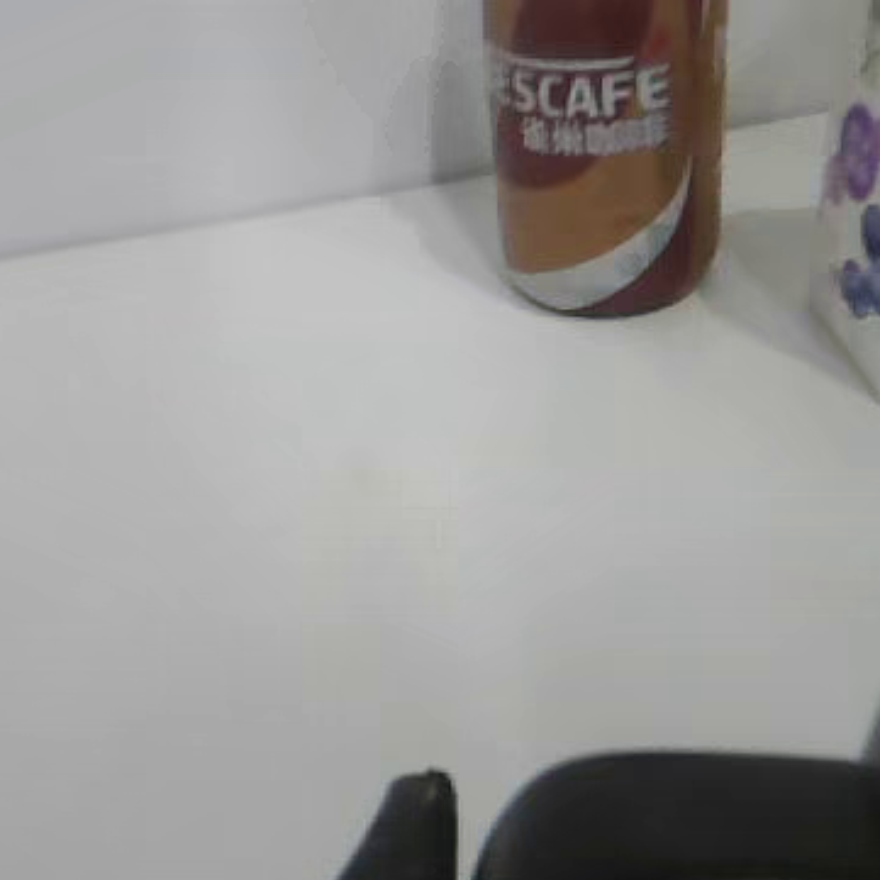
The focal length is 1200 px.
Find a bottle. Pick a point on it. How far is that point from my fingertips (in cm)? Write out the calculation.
Where the fingertips would meet: at (481, 860), depth ≈ 12.0 cm
Bottle: at (608, 86), depth ≈ 26.2 cm
Forward = object depth - fingertip depth = 26.2 - 12.0 = 14.2 cm
Right of the fingertips ≈ 3.0 cm
Down from the fingertips ≈ -13.1 cm
Total distance = √(forward² + right² + down²) = √(14.2² + 3.0² + (-13.1)²) = 19.6 cm
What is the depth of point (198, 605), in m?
0.235
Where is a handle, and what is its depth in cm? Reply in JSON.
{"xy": [622, 854], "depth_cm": 8.1}
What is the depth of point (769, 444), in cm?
25.6
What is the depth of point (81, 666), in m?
0.225
